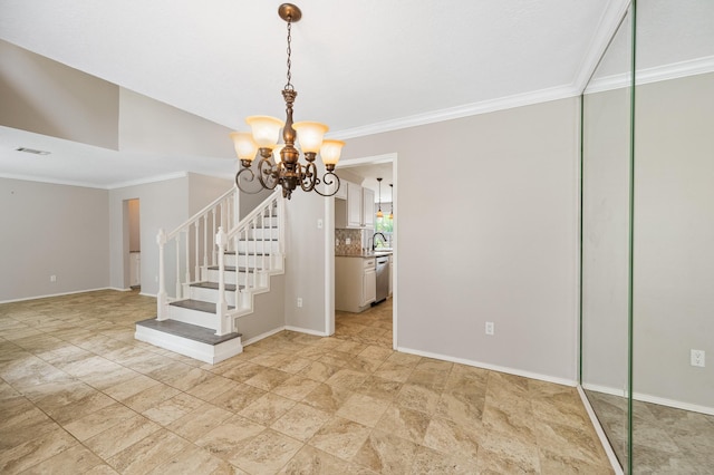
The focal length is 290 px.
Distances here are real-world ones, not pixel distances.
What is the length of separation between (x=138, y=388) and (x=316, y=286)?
1911 mm

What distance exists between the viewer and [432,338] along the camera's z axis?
2.93 m

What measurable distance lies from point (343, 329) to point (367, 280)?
1128 mm

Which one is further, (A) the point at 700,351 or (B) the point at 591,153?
(B) the point at 591,153

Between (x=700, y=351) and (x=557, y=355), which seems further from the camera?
(x=557, y=355)

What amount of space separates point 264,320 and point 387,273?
8.78 ft

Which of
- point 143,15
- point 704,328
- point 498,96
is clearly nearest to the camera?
point 704,328

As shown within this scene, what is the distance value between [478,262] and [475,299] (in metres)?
0.35

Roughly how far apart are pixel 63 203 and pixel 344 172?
19.3 ft

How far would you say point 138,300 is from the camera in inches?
215

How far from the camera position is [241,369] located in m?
2.65

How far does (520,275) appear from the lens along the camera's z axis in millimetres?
2559

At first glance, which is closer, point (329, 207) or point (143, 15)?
point (143, 15)

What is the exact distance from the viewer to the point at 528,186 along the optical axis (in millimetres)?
2523

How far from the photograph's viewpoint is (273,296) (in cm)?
366

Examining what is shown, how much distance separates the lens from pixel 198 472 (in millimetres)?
1496

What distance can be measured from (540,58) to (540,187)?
994mm

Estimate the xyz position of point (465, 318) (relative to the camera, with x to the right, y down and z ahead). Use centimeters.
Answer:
(105, 78, 278)

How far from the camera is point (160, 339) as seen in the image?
10.4 ft

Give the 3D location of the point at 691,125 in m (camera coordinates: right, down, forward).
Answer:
(1.42, -0.48, 1.22)

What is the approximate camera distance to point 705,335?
123 cm

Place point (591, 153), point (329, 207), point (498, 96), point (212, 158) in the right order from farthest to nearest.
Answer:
point (212, 158), point (329, 207), point (498, 96), point (591, 153)

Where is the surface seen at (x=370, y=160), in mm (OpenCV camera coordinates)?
(160, -887, 3281)
